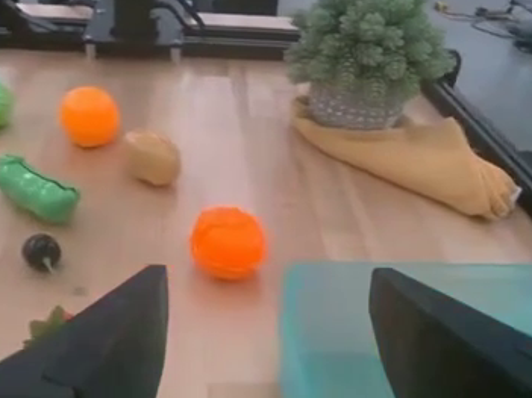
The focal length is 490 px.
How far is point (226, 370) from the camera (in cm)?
28.7
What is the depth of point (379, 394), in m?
0.28
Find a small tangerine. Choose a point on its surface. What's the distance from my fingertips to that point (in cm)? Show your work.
Where the fingertips would meet: pixel (268, 301), depth ~ 10.9 cm
Small tangerine: pixel (87, 109), depth ~ 43.8 cm
Forward = object depth - fingertip depth = 43.8 - 10.9 = 32.9 cm
Right of the fingertips ~ -13.0 cm
Down from the fingertips ~ -11.5 cm
Straight-line distance = sqrt(forward**2 + right**2 + down**2) = sqrt(32.9**2 + (-13.0)**2 + (-11.5)**2) = 37.2 cm
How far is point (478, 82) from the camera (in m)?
2.92
